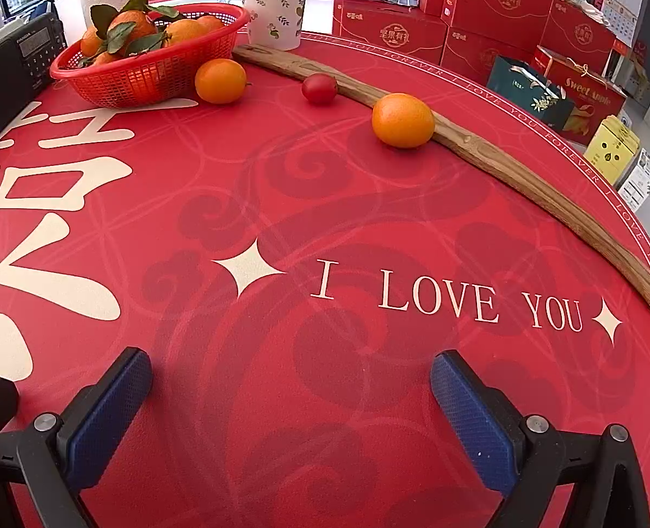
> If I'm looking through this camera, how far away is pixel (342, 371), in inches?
4.5 in
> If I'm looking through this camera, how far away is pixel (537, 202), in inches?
6.8 in
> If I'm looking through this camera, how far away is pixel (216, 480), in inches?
3.4 in
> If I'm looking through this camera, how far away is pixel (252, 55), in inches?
9.6 in
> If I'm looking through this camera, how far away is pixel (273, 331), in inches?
4.7 in
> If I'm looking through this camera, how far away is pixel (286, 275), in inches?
5.3 in
